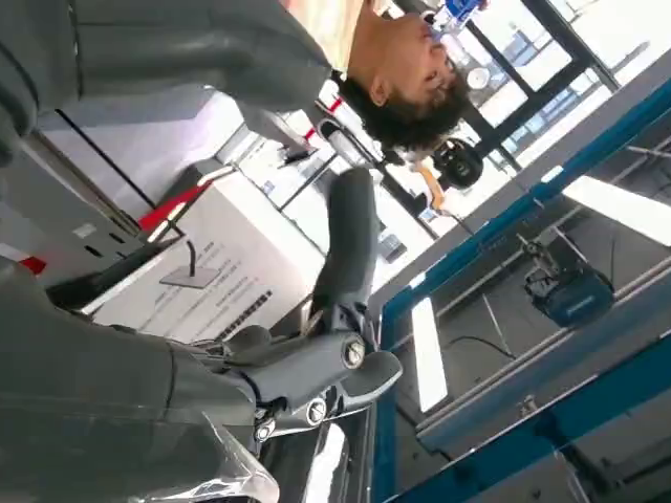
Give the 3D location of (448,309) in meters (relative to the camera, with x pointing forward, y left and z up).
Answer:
(4.476, -1.084, -0.566)

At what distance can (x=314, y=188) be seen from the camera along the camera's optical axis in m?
5.846

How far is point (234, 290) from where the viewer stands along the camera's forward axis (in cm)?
537.9

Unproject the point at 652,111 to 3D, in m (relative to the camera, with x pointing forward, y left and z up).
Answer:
(3.445, -2.311, 1.024)

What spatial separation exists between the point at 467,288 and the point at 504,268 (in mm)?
385

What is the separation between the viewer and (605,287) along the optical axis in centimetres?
189.4

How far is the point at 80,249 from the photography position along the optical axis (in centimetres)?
107.5

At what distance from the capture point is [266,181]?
19.323 ft

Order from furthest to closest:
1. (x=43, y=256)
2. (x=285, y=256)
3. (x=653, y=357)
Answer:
(x=285, y=256) → (x=653, y=357) → (x=43, y=256)

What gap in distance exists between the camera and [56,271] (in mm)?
1080

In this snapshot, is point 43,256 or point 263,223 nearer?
point 43,256

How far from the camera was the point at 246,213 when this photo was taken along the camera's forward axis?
17.120 feet

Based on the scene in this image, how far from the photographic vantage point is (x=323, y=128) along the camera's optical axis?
6.571 feet

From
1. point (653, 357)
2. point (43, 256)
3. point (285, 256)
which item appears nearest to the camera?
point (43, 256)

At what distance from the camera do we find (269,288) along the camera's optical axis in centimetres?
537.3

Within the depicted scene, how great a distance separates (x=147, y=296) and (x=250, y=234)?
152.9 cm

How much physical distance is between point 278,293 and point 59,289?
4.327 metres

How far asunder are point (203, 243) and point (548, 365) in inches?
159.24

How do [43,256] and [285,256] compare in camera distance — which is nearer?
[43,256]

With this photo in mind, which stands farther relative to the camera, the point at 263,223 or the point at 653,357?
the point at 263,223

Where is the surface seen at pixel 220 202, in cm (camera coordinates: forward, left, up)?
(512.6, 131.8, 55.7)

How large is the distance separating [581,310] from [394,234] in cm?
388.8

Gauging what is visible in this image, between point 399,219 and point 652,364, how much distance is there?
4172mm
